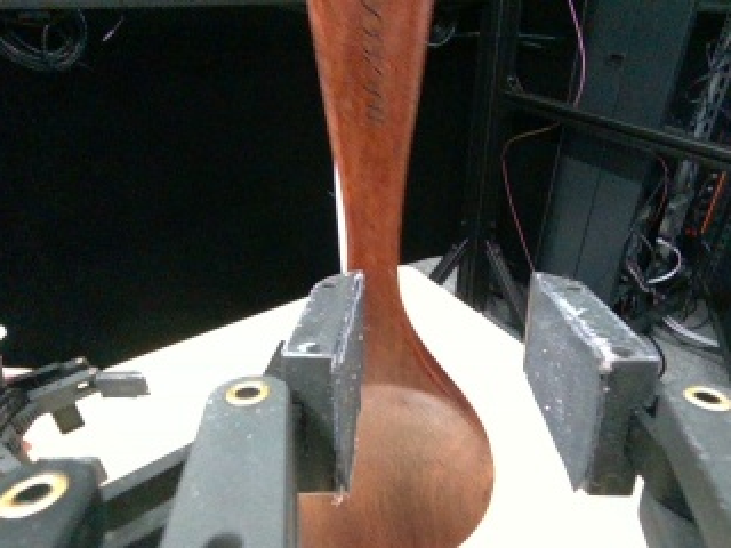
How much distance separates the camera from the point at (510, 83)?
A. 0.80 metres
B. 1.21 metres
B
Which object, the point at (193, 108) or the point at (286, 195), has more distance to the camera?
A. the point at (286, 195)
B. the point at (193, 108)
A
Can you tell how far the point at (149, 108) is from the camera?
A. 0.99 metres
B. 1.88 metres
A
